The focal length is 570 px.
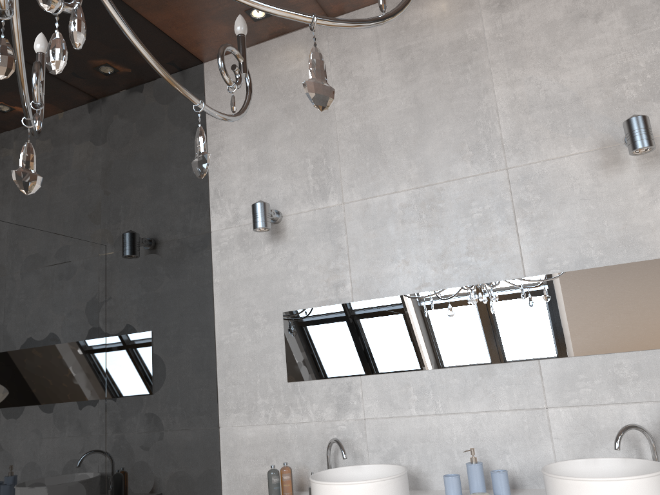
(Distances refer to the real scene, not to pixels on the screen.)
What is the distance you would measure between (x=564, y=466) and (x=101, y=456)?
1.94 meters

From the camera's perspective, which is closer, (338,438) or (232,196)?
(338,438)

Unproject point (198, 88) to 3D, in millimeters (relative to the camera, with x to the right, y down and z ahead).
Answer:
(-825, -995, 3579)

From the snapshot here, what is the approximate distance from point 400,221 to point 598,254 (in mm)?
943

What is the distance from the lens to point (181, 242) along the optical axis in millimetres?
3157

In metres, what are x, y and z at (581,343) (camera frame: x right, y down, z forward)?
(1.11, 0.42, 2.52)

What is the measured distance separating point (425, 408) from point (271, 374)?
0.86m

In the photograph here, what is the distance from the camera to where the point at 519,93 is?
2.83m

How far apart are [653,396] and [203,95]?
9.66ft

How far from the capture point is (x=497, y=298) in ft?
8.85

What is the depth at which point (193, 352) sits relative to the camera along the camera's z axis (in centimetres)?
309

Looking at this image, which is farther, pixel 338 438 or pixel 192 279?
pixel 192 279

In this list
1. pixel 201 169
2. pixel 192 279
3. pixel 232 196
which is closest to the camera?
pixel 201 169

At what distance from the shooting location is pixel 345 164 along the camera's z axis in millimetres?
3148

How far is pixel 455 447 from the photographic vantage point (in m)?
2.66

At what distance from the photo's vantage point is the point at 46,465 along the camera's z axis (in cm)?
216

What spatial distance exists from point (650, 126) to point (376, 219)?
1.31 meters

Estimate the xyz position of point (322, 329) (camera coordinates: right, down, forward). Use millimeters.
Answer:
(-39, 432, 3028)

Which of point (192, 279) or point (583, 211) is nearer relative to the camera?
point (583, 211)

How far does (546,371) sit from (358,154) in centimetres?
146

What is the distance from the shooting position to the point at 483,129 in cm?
287

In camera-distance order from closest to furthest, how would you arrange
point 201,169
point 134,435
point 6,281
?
point 201,169 < point 6,281 < point 134,435

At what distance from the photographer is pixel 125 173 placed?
2833mm
